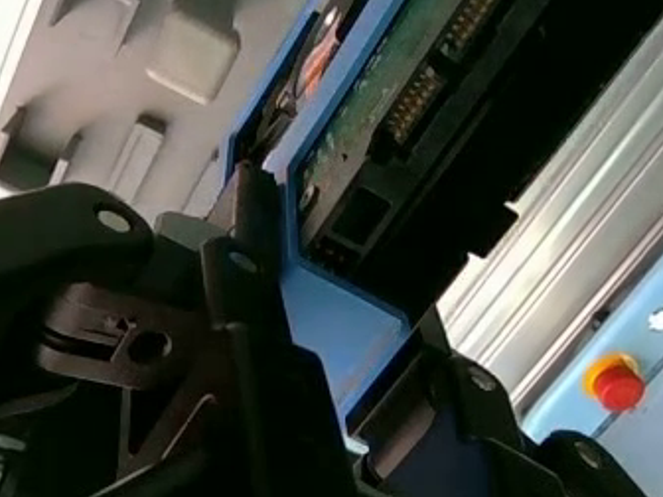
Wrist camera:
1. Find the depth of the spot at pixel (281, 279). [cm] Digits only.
13
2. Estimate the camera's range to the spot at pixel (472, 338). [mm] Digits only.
543
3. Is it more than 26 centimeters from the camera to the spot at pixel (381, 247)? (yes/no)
no
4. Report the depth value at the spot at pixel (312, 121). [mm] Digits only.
162
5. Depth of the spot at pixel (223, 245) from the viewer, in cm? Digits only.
12
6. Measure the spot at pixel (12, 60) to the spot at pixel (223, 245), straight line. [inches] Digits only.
14
